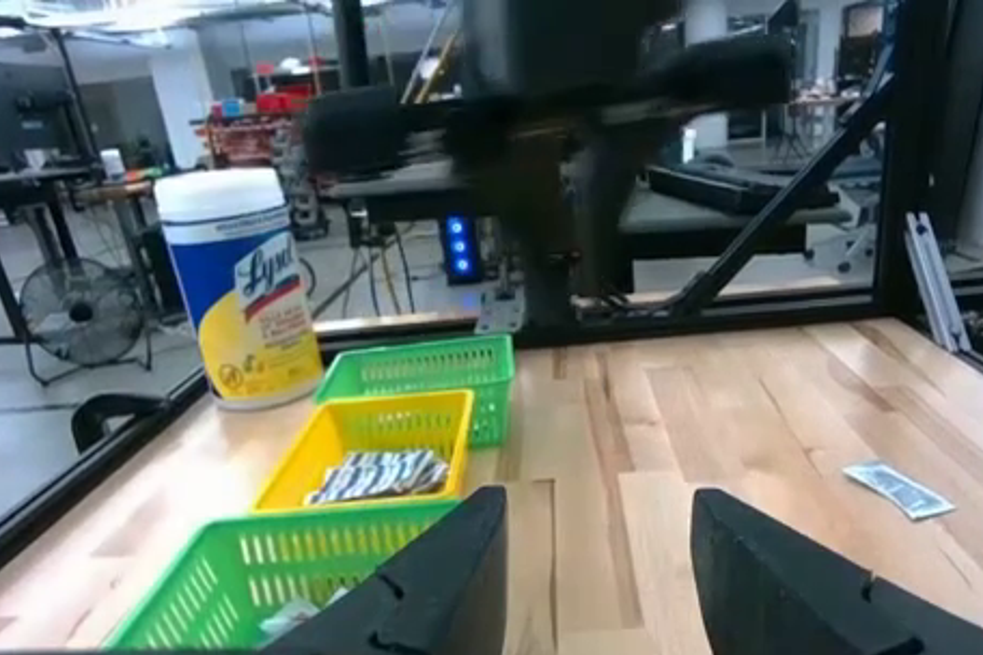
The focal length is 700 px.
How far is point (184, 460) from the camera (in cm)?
62.2
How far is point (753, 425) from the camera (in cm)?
58.5
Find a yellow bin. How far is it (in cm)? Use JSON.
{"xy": [410, 421], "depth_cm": 56.6}
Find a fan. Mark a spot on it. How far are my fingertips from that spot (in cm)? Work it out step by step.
Where the fingertips would meet: pixel (604, 517), depth ≈ 11.0 cm
Fan: pixel (80, 302), depth ≈ 342.1 cm
Ahead = object depth - fingertip depth = 342.1 - 11.0 = 331.1 cm
Right of the fingertips ≈ -227.4 cm
Down from the fingertips ≈ -47.6 cm
Distance = √(ahead² + right² + down²) = √(331.1² + (-227.4)² + (-47.6)²) = 404.5 cm
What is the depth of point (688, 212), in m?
1.185
